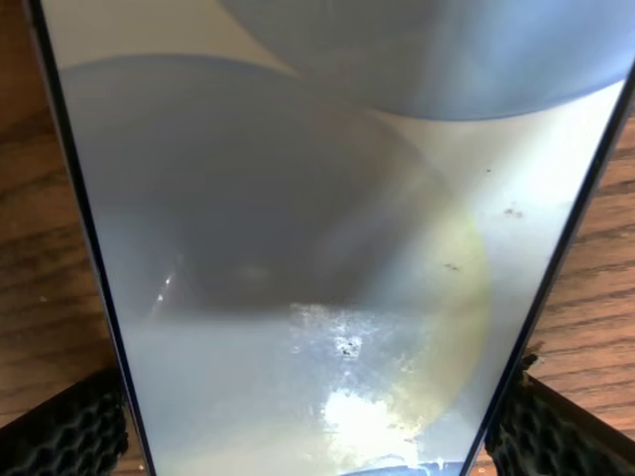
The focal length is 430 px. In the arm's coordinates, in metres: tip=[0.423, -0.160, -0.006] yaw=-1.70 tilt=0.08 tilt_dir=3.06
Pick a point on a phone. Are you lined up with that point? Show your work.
Phone: pixel (338, 152)
Going straight down, the gripper lands at: (286, 391)
Gap right in the picture ≈ 0.007 m
Gap up in the picture ≈ 0.056 m
Picture right, in the arm's axes = (cos(yaw), sin(yaw)) = (cos(-1.70), sin(-1.70)) = (-0.129, -0.992)
Picture up, in the arm's axes = (-sin(yaw), cos(yaw)) = (0.992, -0.129)
Move = gap right × picture right + gap up × picture up = 0.007 × (-0.129, -0.992) + 0.056 × (0.992, -0.129) = (0.055, -0.014) m
New position = tip + move = (0.423, -0.160) + (0.055, -0.014) = (0.478, -0.174) m
Distance to move = √(0.055² + (-0.014)²) = 0.057 m
Lined up (within 0.02 m)? 0.057 ≥ 0.02, so no
